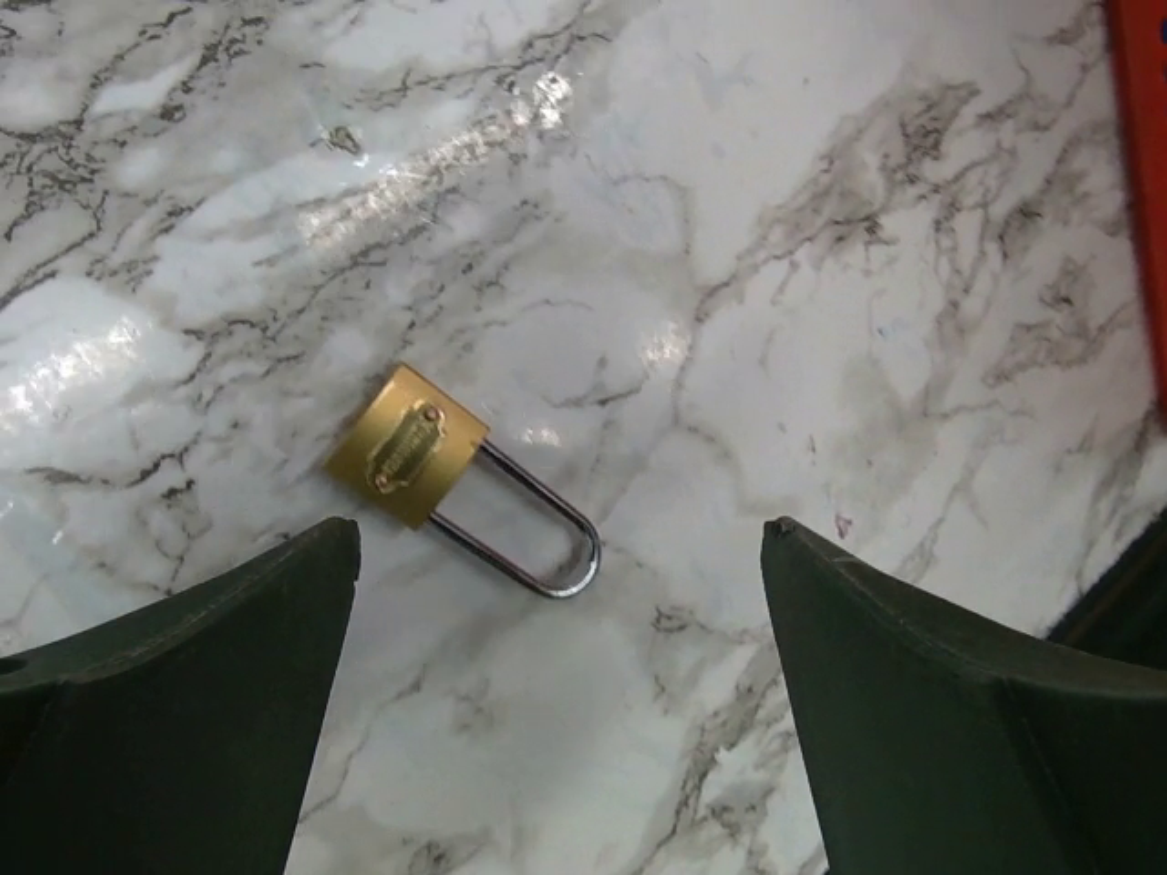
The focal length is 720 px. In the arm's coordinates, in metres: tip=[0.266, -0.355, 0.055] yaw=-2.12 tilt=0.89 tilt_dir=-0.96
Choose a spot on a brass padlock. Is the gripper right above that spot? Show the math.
Brass padlock: pixel (409, 445)
Spot straight below the gripper: (498, 509)
Error right in the image: about -0.025 m
Error up in the image: about 0.018 m
Image right, in the arm's axes = (cos(yaw), sin(yaw)) = (cos(-2.12), sin(-2.12)) = (-0.522, -0.853)
Image up, in the arm's axes = (-sin(yaw), cos(yaw)) = (0.853, -0.522)
Move = error right * image right + error up * image up = -0.025 * (-0.522, -0.853) + 0.018 * (0.853, -0.522) = (0.028, 0.012) m
Goal = tip + move = (0.266, -0.355) + (0.028, 0.012) = (0.294, -0.343) m
Length of the move = sqrt(0.028^2 + 0.012^2) = 0.030 m
Lined up (within 0.02 m)? 0.030 >= 0.02, so no
